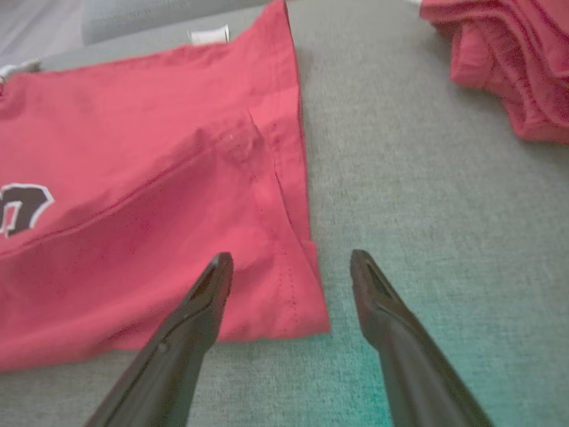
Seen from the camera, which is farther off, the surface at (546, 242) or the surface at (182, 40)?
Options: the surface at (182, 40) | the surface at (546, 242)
the surface at (182, 40)
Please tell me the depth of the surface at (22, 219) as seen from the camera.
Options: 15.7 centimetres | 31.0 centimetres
15.7 centimetres
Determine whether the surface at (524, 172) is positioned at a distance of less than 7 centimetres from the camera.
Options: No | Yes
No
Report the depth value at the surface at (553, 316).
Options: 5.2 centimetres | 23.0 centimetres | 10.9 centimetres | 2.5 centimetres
10.9 centimetres
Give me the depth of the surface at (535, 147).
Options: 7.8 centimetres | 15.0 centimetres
15.0 centimetres
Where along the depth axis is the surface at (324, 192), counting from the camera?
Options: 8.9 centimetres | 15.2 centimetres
15.2 centimetres
